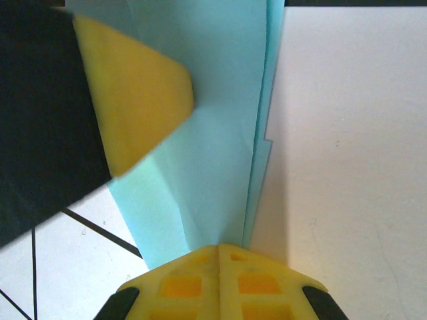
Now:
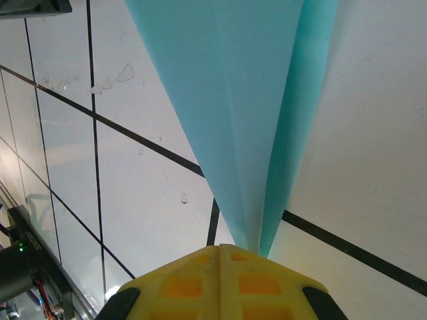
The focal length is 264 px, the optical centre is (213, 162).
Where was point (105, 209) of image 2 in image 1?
[41, 286]
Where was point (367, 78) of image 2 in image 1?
[274, 196]
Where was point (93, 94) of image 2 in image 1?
hidden
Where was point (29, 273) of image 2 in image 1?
out of view
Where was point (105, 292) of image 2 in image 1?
out of view
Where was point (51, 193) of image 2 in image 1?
out of view
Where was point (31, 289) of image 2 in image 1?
out of view
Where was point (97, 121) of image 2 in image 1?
hidden
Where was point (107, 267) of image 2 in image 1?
out of view
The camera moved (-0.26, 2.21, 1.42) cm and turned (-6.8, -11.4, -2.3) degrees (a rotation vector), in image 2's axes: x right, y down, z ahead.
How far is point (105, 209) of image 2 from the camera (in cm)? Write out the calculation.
Match in image 1: (41, 286)
Lens distortion: small
Without the rotation = (41, 286) rotated by (6.8, 11.4, 2.3) degrees = (110, 235)
Disparity in y = 235 − 209 = 26 px
Pixels from centre = 235 − 162 = 73 px
Depth = (focal length × move down − pixels from centre × move ahead) / disparity = (264 × 2.21 − 73 × 1.42) / 26 = (583.44 − 103.66) / 26 = 479.78 / 26 = 18.5 cm
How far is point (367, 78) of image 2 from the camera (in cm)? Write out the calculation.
Match in image 1: (274, 196)
Lens distortion: small
Without the rotation = (274, 196) rotated by (6.8, 11.4, 2.3) degrees = (331, 169)
Disparity in y = 169 − 78 = 91 px
Pixels from centre = 169 − 162 = 7 px
Depth = (focal length × move down − pixels from centre × move ahead) / disparity = (264 × 2.21 − 7 × 1.42) / 91 = (583.44 − 9.94) / 91 = 573.5 / 91 = 6.3 cm
